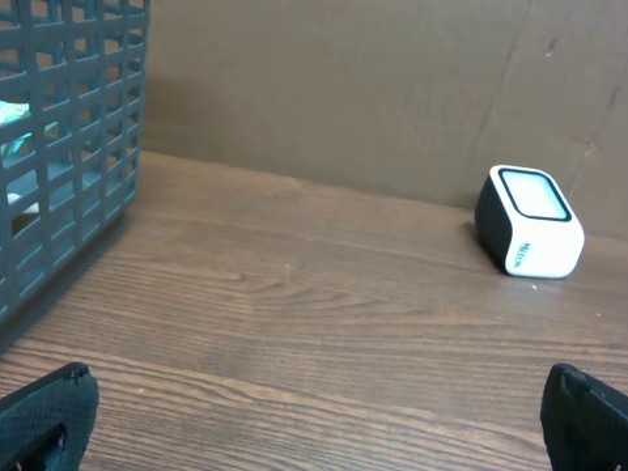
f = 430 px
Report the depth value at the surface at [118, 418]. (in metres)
0.261 m
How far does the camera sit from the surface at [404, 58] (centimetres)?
55.0 cm
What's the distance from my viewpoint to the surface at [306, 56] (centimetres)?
56.5 cm
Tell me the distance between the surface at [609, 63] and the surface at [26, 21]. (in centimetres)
60.8 cm
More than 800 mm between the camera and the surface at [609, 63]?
no
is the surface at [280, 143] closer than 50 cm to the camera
no
